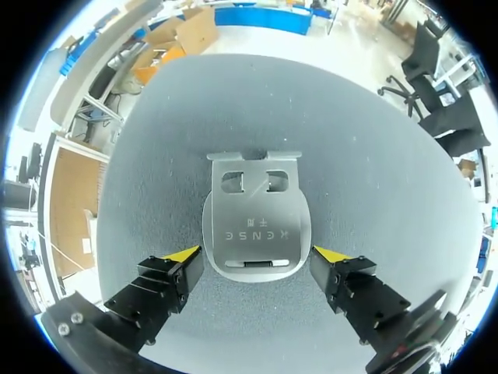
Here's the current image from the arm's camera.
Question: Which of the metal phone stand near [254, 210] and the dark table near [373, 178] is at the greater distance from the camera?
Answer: The dark table is farther.

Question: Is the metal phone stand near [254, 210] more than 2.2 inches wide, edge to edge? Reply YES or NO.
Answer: YES.

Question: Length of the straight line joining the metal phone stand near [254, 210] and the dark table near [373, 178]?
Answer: 0.120 metres or so.

